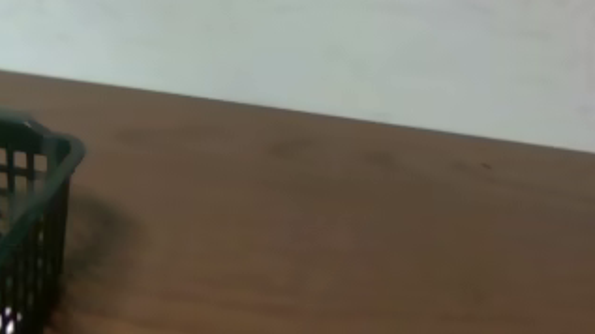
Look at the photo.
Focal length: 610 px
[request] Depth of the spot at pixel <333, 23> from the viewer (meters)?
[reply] around 0.582m
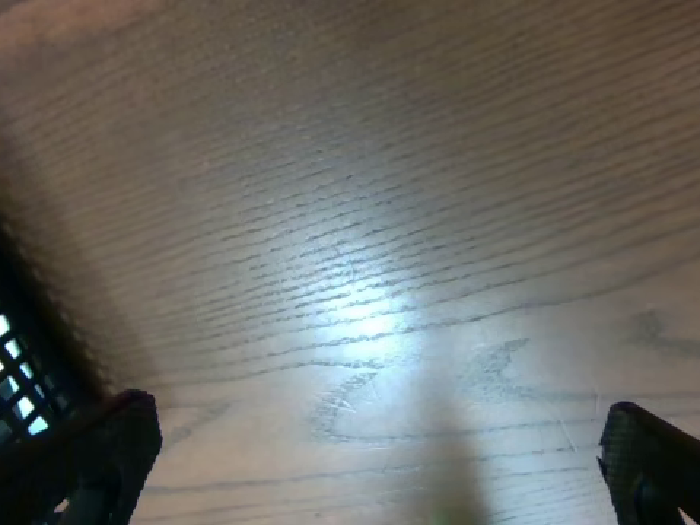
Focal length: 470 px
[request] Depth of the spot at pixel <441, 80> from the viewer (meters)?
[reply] around 0.177m
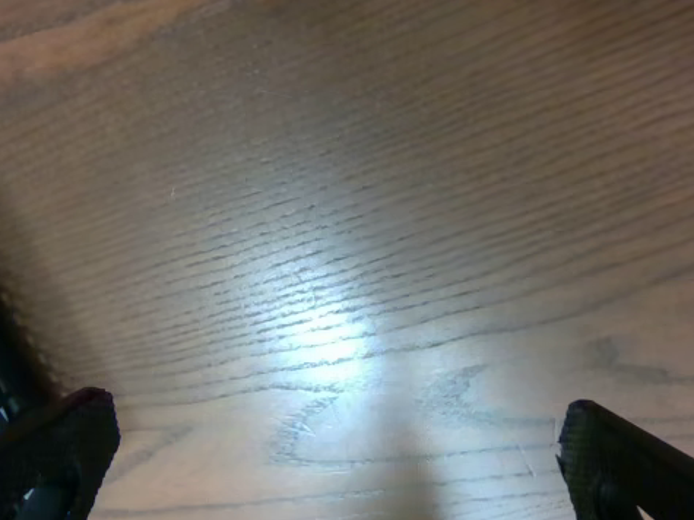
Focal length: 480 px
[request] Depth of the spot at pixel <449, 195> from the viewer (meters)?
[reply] around 0.198m
